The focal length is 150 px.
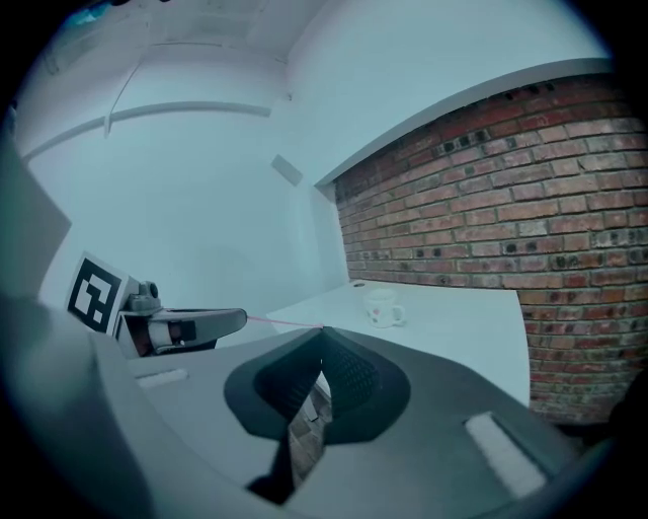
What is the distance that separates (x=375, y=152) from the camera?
689 mm

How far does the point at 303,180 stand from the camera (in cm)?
92.3

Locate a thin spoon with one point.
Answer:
[285,323]

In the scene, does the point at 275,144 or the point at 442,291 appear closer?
the point at 442,291

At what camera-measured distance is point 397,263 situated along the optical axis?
2.362 feet

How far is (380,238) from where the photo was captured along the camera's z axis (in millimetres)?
779

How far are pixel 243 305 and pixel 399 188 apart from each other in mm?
1023

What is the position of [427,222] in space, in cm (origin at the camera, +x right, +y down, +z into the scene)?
(43.3, -14.6, 56.7)

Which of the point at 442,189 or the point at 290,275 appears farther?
the point at 290,275

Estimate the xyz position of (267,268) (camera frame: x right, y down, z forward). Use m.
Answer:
(-0.341, 0.066, 0.879)

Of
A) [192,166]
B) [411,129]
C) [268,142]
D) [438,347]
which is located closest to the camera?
[438,347]

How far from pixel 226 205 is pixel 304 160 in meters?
0.56

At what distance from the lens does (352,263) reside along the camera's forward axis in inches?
38.54

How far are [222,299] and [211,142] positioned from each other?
0.98 metres

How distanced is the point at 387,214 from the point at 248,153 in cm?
94.4

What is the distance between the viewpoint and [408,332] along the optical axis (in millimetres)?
345

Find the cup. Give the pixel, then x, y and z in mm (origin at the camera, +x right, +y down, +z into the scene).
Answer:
(385, 307), at (162, 136, 384)

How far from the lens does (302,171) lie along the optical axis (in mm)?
893

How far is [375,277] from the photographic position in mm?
849
